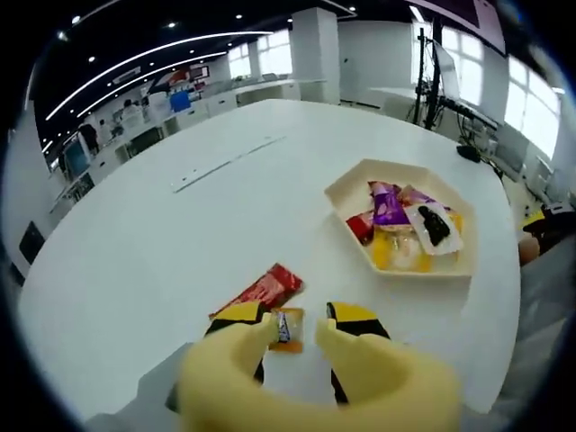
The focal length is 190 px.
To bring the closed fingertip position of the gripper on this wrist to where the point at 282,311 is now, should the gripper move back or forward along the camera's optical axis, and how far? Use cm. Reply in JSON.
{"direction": "forward", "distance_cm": 2.0}

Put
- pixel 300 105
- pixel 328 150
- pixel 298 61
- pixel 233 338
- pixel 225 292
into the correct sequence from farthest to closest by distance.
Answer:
pixel 298 61, pixel 300 105, pixel 328 150, pixel 225 292, pixel 233 338

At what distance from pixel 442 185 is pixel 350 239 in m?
0.177

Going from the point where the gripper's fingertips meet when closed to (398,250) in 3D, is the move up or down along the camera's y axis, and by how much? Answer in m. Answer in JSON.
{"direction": "up", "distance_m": 0.022}

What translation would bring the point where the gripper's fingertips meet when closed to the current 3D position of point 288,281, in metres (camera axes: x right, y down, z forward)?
(-0.004, 0.004, 0.037)

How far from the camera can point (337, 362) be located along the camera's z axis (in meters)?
0.070

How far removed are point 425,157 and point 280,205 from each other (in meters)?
0.352

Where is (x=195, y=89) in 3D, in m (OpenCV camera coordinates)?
(-2.570, -3.316, 3.518)

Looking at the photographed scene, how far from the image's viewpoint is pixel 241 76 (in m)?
4.289

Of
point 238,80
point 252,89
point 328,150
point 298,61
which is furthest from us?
point 238,80

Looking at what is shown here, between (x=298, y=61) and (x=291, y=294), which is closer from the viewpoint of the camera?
(x=291, y=294)

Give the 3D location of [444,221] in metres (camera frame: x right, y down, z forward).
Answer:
(0.156, 0.003, 0.156)

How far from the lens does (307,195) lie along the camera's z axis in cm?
26.4

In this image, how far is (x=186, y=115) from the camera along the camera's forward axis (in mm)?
1617

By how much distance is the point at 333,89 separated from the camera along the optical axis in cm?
342.9

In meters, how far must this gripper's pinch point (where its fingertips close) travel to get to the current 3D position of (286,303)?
0.041

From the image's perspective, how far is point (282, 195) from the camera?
0.268 meters

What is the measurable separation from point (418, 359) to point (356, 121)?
24.64 inches

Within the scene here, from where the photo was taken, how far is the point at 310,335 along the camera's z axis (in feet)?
0.441

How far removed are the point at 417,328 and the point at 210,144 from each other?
57.9cm

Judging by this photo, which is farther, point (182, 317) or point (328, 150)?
point (328, 150)

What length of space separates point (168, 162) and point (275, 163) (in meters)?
0.335

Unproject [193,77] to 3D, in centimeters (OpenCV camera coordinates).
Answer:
(-250.3, -345.9, 317.8)

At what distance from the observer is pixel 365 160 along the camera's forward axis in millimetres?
263

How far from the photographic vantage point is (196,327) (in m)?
0.139

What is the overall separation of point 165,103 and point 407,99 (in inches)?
101.33
